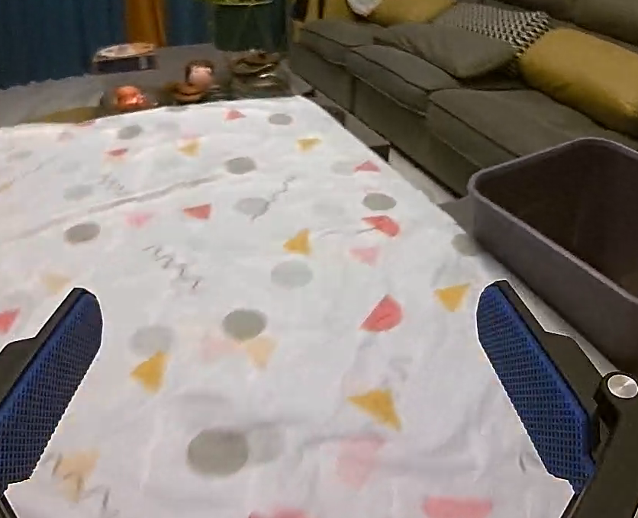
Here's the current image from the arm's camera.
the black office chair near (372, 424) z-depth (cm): no black office chair in view
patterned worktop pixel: (159, 258)
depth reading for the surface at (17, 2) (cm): 224.1
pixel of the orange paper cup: not visible
